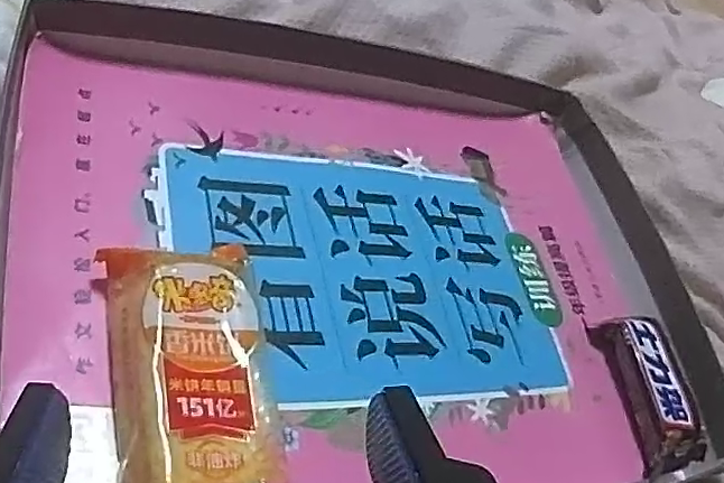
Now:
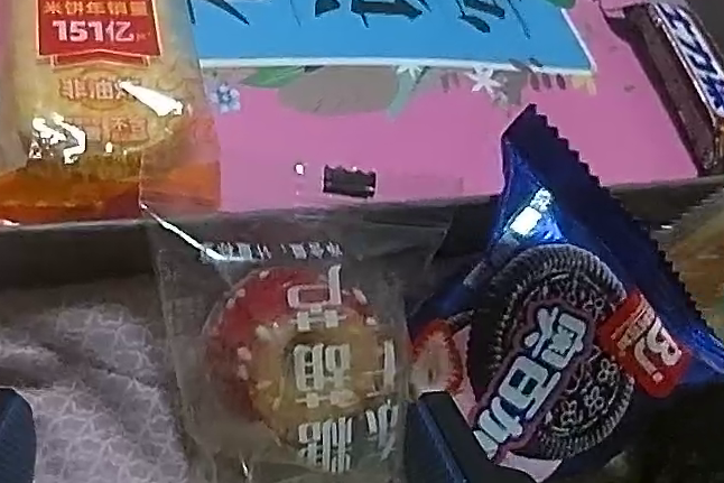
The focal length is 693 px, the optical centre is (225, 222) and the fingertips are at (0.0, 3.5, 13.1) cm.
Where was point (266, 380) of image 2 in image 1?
out of view
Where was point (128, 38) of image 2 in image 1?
[232, 415]
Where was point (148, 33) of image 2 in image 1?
[246, 410]
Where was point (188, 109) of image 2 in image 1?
[274, 477]
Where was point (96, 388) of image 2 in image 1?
out of view
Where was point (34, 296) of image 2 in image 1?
out of view
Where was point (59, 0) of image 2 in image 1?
[180, 377]
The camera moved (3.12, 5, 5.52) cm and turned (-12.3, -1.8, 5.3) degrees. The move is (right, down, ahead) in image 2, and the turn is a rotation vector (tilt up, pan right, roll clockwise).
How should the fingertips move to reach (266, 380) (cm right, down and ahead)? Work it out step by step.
Match in image 1: out of view, so can't triangulate
Depth ≈ 10.6 cm
Right of the camera = (x − centre x) × depth ÷ focal length = (266 − 225) × 10.6 ÷ 693 = 0.6 cm
Down from the camera = (y − centre y) × depth ÷ focal length = (380 − 222) × 10.6 ÷ 693 = 2.4 cm
Offset = (right, down, depth) − fingertips = (0.6, 2.4, 10.6) − (0.0, 3.5, 13.1) = (0.6, -1.1, -2.5) cm
If I closed now, would that point be between the fingertips? maybe
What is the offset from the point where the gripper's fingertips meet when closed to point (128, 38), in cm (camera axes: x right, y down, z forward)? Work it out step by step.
Match in image 1: (232, 415)
Lens distortion: small
Corrected for the turn = (232, 415) rotated by (12.3, 1.8, -5.3) degrees = (264, 259)
Shift in y = 259 − 38 = 221 px
Pixels from centre = 259 − 222 = 37 px
Depth = (focal length × move down − pixels from centre × move ahead) ÷ shift = (693 × 5 − 37 × 5.52) ÷ 221 = (3465 − 204.24) ÷ 221 = 3260.76 ÷ 221 = 14.8 cm
Right of the camera = (x − centre x) × depth ÷ focal length = (128 − 225) × 14.8 ÷ 693 = -2.1 cm
Down from the camera = (y − centre y) × depth ÷ focal length = (38 − 222) × 14.8 ÷ 693 = -3.9 cm
Offset = (right, down, depth) − fingertips = (-2.1, -3.9, 14.8) − (0.0, 3.5, 13.1) = (-2.1, -7.4, 1.7) cm
If I closed now, would that point be between the fingertips? no
